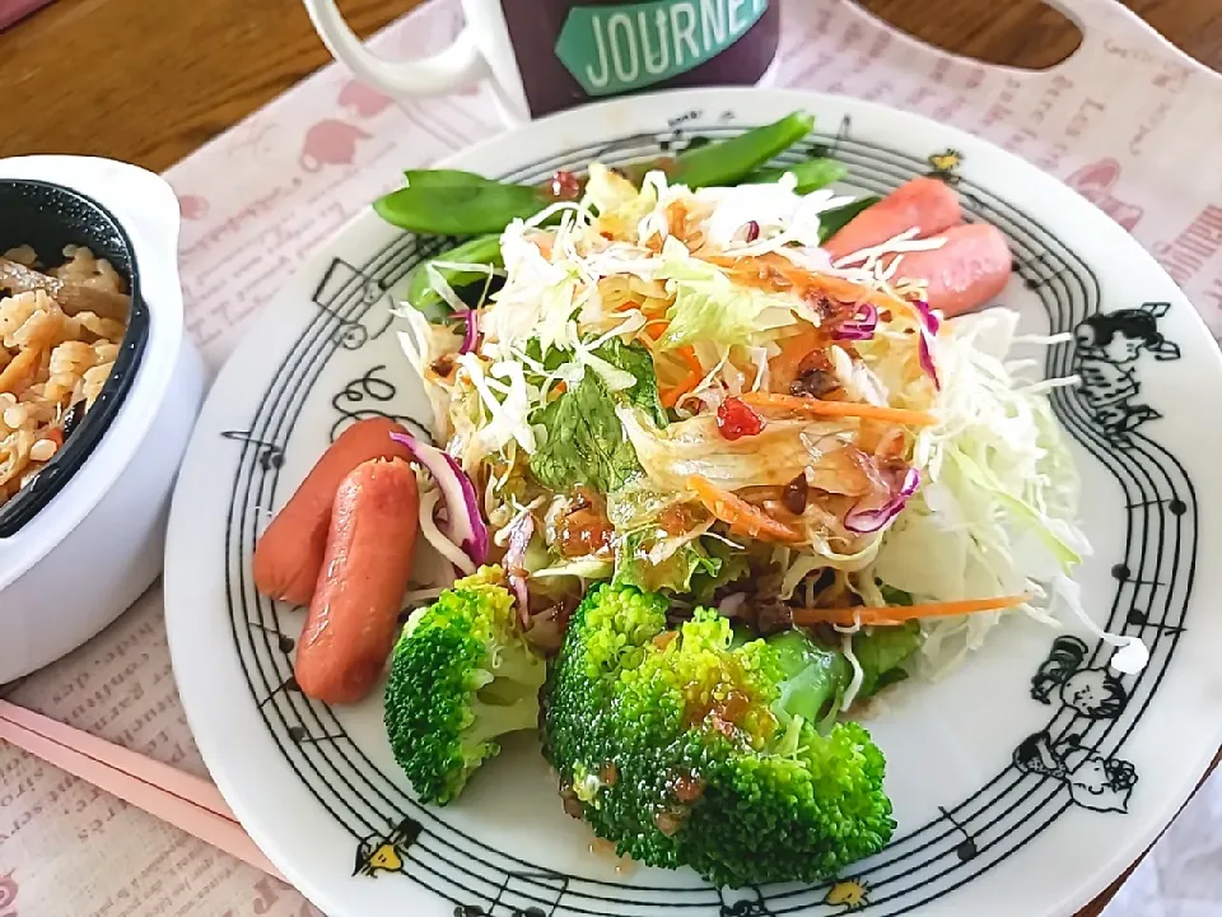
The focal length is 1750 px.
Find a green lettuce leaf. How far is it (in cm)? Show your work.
Position in the image: (595, 427)
Edge pixels: (553, 489), (644, 349)
Apparent span = sqrt((644 - 553)^2 + (489 - 349)^2) = 167 px
True span ≈ 3.7 cm
Distance from the camera = focal length * true span / apparent span = 1750 * 3.7 / 167 = 38.8 cm
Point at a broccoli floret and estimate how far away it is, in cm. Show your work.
Position in the image: (708, 745)
Edge pixels: (555, 661), (884, 845)
Apparent span = sqrt((884 - 555)^2 + (845 - 661)^2) = 377 px
True span ≈ 7.4 cm
Distance from the camera = focal length * true span / apparent span = 1750 * 7.4 / 377 = 34.4 cm
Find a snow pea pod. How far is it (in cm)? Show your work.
Position in the image: (458, 206)
Edge pixels: (376, 210), (547, 203)
Apparent span = sqrt((547 - 376)^2 + (210 - 203)^2) = 171 px
True span ≈ 4.4 cm
Distance from the camera = focal length * true span / apparent span = 1750 * 4.4 / 171 = 45.0 cm
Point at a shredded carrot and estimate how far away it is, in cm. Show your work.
Position in the image: (903, 613)
Edge pixels: (793, 620), (1030, 600)
Apparent span = sqrt((1030 - 793)^2 + (620 - 600)^2) = 238 px
True span ≈ 5.1 cm
Distance from the camera = focal length * true span / apparent span = 1750 * 5.1 / 238 = 37.5 cm
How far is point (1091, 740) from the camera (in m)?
0.35
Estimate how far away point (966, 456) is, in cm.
38.9
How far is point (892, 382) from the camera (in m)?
0.39
